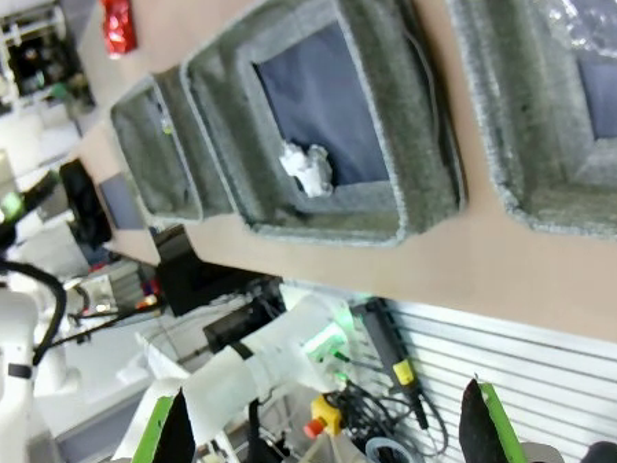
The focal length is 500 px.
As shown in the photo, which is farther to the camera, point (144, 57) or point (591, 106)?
point (144, 57)

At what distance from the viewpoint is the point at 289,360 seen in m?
0.904

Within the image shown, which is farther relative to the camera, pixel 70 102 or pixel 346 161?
pixel 70 102

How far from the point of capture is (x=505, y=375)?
2.073ft

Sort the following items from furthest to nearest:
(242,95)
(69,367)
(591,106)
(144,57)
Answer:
(69,367) → (144,57) → (242,95) → (591,106)

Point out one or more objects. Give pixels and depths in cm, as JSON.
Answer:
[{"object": "wad", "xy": [307, 166], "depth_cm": 53.5}, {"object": "red can", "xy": [117, 21], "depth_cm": 78.5}]

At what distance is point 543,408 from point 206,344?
2.618m

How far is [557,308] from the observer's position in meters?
0.364

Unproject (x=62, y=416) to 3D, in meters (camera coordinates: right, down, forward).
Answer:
(-2.680, 1.994, 4.750)

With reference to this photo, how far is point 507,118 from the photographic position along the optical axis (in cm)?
27.6

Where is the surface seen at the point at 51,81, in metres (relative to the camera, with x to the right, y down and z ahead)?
(-2.406, -1.457, 4.186)

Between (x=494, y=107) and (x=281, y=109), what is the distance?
32.4cm

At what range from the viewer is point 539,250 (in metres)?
0.361

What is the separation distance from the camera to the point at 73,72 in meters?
4.276

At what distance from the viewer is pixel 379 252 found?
52.6 centimetres

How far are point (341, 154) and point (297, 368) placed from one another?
1.736 ft

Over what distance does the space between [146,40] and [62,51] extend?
419.6 cm

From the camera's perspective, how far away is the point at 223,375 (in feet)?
2.784
